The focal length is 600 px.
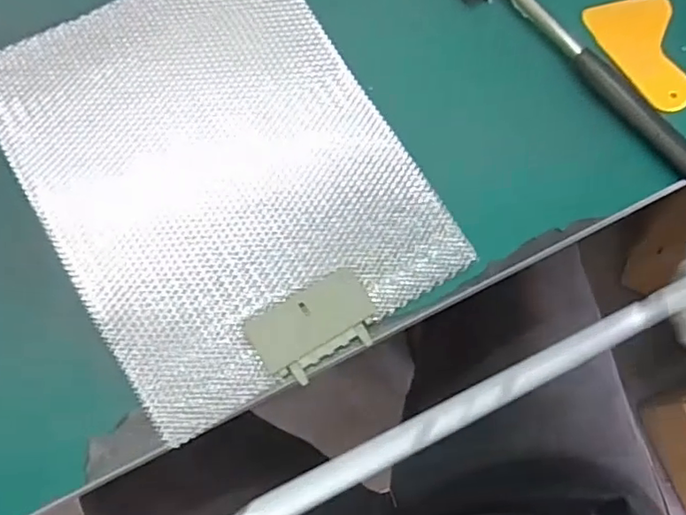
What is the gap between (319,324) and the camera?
422mm

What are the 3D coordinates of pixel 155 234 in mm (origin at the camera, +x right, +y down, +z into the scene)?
(-135, -14, 456)

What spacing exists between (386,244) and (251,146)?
0.428ft

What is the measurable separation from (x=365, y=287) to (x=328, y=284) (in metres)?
0.026

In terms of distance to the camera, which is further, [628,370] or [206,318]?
[628,370]

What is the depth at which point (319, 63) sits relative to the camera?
0.482 m

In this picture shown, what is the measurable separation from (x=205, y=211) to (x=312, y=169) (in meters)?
0.085

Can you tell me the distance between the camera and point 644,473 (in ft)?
1.714

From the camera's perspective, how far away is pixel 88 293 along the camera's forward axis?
0.430 meters

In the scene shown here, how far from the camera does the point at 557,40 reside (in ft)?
1.554

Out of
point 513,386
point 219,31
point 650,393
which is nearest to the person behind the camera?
point 513,386

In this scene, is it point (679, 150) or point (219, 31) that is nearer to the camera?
point (679, 150)

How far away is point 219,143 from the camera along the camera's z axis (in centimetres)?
48.1

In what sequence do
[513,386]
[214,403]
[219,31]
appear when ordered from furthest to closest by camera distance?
1. [219,31]
2. [214,403]
3. [513,386]

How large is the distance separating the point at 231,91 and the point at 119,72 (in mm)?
86

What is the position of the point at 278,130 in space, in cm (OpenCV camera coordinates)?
(-4.7, -9.4, 47.7)

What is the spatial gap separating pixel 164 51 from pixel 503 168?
29.3cm

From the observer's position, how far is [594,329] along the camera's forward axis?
313 mm

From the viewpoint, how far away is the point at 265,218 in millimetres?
457

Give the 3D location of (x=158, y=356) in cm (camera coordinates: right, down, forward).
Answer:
(-12.6, 7.0, 42.1)

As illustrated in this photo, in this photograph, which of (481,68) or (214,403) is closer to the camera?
(214,403)

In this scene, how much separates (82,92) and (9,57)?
0.063 metres

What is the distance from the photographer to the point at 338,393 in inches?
44.16
